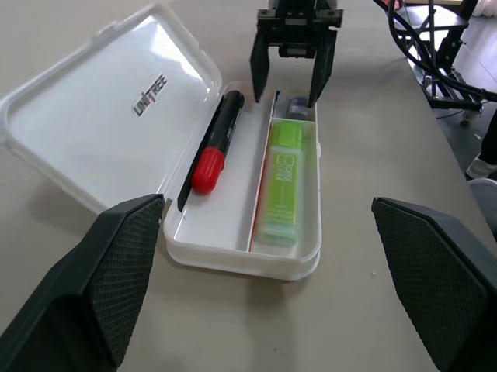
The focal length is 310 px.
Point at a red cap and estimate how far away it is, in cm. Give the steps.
Position in the image: (211, 163)
Endpoints: (197, 166), (219, 175)
Size in the image = √((219 - 197)² + (175 - 166)²) = 24 px
Physical size ≈ 1.6 cm
Distance from the camera = focal length · physical size / size in the image = 310 · 1.6 / 24 = 20.7 cm
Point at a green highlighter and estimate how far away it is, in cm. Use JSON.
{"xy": [278, 215], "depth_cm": 17.9}
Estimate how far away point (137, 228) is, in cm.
8.0
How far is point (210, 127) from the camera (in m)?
0.248
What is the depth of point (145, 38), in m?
0.226
